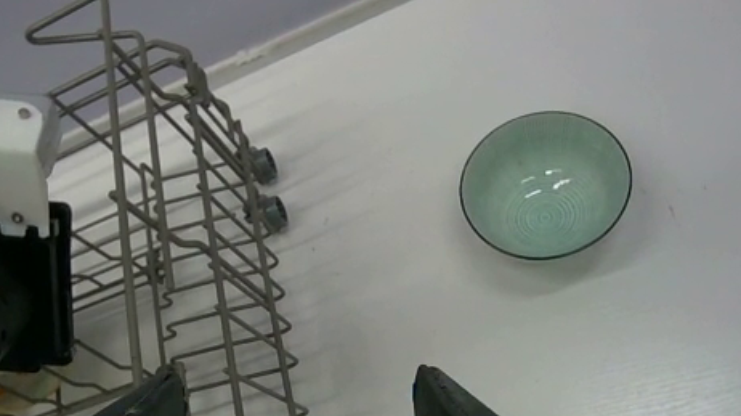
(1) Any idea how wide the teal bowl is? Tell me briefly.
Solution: The breadth of the teal bowl is about 11.3cm.
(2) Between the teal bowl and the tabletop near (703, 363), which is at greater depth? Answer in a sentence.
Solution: Of the teal bowl and the tabletop, the more remote from the camera is the teal bowl.
